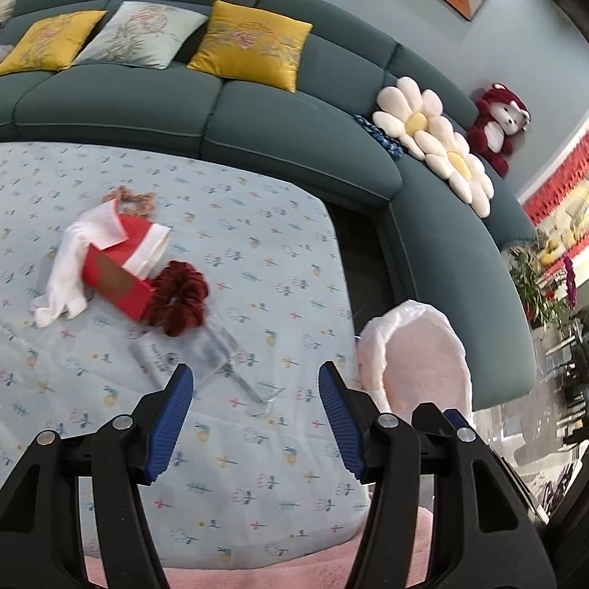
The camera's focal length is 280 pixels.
Suppose a robot drags the dark red scrunchie a little to the right. Relative to the image, is that away from the centre or toward the centre?
(a) away from the centre (b) toward the centre
b
If one sentence says the white bag at <410, 354> is not left of centre and another says the white bag at <410, 354> is not right of centre, which sentence is wrong, the second or the first?
(a) the second (b) the first
a
If the photo were rotated 360 degrees, which side would the dark red scrunchie end up on, left or right?
(a) left (b) right
a
